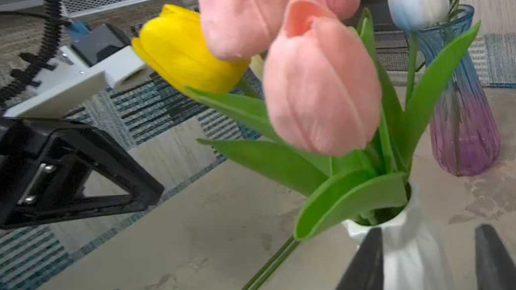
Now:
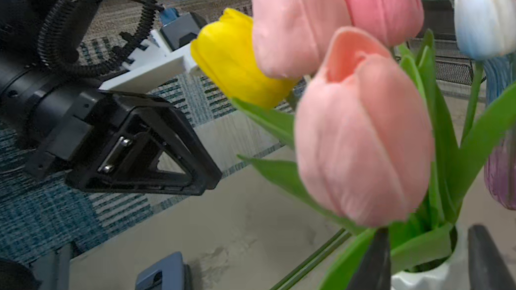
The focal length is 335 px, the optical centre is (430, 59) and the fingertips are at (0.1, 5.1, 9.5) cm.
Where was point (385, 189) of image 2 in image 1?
[345, 116]
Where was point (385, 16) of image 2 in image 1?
out of view
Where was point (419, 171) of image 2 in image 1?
[371, 104]
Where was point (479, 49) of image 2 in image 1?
[411, 20]
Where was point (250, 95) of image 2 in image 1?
[202, 83]
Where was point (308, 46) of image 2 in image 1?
[259, 26]
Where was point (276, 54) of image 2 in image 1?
[228, 36]
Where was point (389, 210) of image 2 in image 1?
[350, 138]
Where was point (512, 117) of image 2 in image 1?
[447, 77]
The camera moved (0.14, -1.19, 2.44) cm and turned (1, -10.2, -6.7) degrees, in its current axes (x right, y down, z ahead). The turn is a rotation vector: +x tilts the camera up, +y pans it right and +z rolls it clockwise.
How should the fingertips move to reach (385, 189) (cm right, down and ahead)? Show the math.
Match in image 1: (345, 116)
Lens distortion: small
With the camera's turn undone = (345, 116) rotated by (-1, 10.2, 6.7) degrees = (400, 114)
Parallax in y = 114 - 189 = -75 px
Pixels from centre = 114 - 59 = 55 px
Depth = (focal length * move down - pixels from centre * move ahead) / parallax = (335 * (-1.19) - 55 * 2.44) / (-75) = (-398.65 - 134.2) / (-75) = -532.85 / (-75) = 7.1 cm
Right of the camera ~ -1.0 cm
Down from the camera ~ 2.6 cm
From the fingertips = (right, down, depth) - fingertips = (-1.0, 2.6, 7.1) - (0.1, 5.1, 9.5) = (-1.1, -2.5, -2.4) cm
Is that point where the fingertips would close? no
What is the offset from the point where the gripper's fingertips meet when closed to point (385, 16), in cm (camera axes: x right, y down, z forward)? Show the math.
Match in image 1: out of view, so can't triangulate
Depth ~ 13.2 cm
Right of the camera = (x - centre x) * depth / focal length = (385 - 430) * 13.2 / 335 = -1.8 cm
Down from the camera = (y - centre y) * depth / focal length = (16 - 59) * 13.2 / 335 = -1.7 cm
From the fingertips = (right, down, depth) - fingertips = (-1.8, -1.7, 13.2) - (0.1, 5.1, 9.5) = (-1.9, -6.8, 3.7) cm
Is that point where the fingertips would close? no
